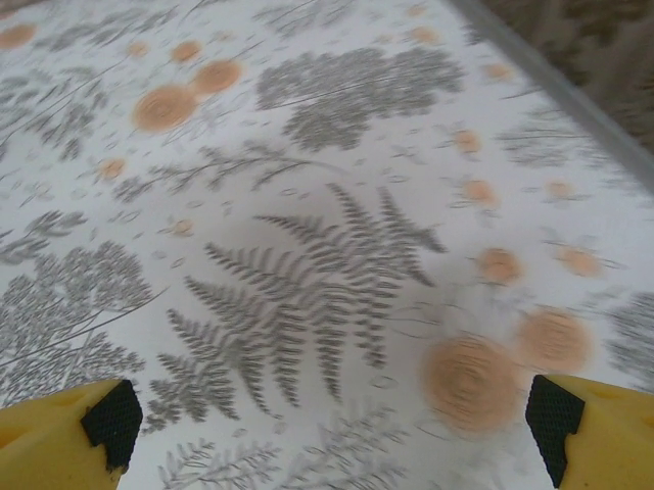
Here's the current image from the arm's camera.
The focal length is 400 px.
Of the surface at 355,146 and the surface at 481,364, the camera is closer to the surface at 481,364.
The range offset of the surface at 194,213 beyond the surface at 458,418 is 5.5 cm.
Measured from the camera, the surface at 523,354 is 17.1 cm away.
